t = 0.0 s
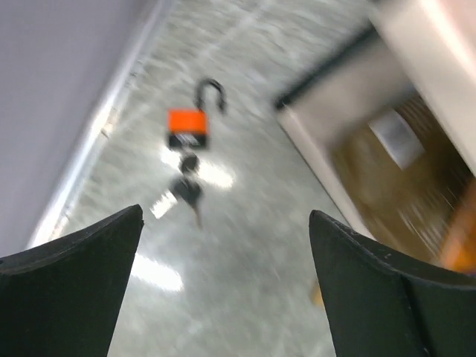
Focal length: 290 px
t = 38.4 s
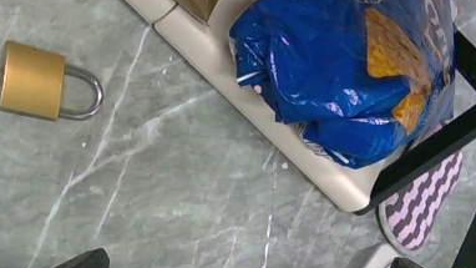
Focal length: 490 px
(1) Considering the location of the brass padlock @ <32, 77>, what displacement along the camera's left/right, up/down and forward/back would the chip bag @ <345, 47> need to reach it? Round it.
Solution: left by 18 cm, down by 2 cm and back by 3 cm
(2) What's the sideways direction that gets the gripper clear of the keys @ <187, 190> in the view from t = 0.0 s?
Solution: right
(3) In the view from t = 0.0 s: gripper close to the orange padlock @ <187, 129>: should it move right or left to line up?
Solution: left
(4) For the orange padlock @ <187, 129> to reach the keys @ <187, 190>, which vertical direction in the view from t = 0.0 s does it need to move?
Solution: down
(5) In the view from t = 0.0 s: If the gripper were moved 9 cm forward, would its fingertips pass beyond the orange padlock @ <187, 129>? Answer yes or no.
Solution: no
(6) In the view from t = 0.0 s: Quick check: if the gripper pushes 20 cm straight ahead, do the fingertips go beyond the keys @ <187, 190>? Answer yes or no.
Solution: yes
